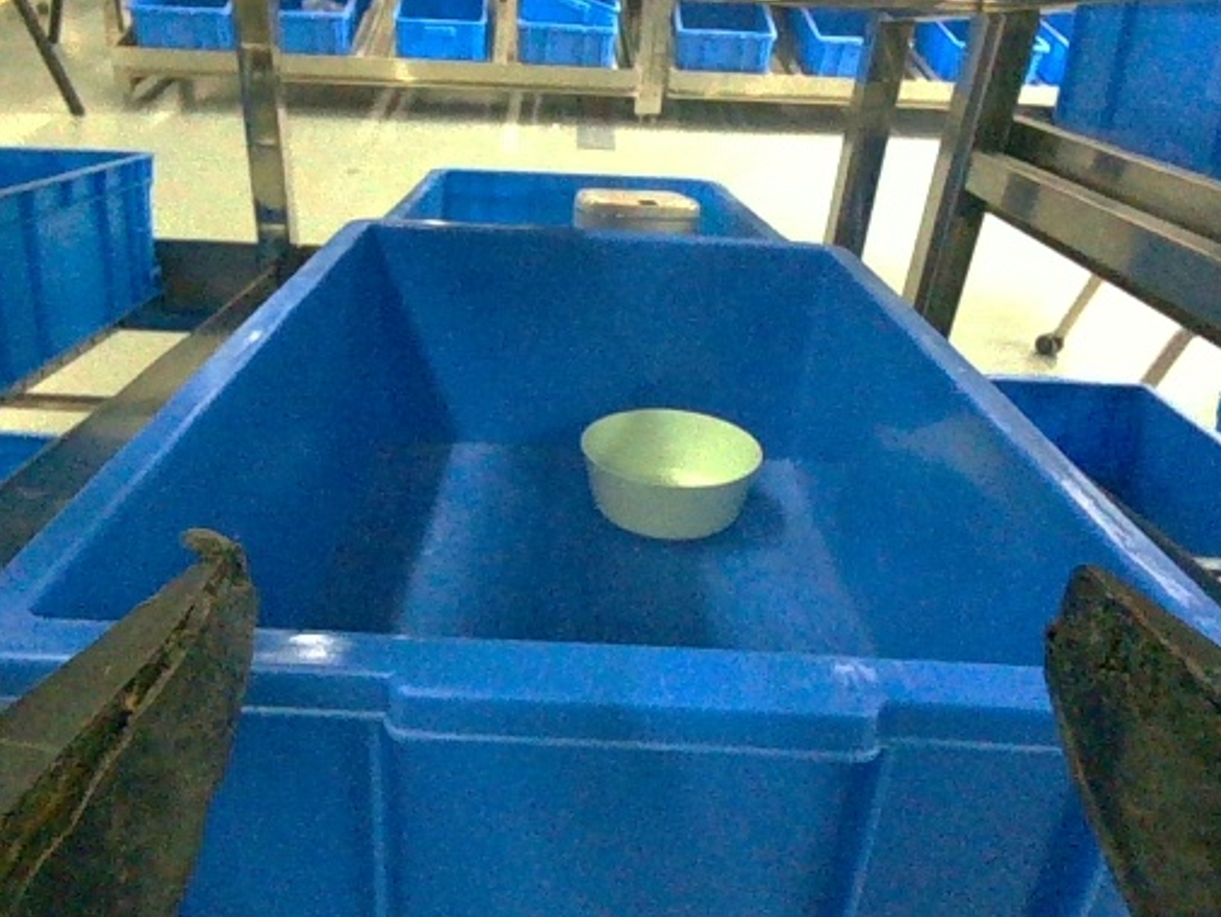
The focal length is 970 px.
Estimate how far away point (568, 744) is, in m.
0.244
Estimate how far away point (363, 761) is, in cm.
25.4
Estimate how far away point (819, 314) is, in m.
0.694
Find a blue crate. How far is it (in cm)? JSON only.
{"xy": [524, 713], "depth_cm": 23.8}
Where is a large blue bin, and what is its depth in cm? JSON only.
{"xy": [454, 194], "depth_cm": 107.2}
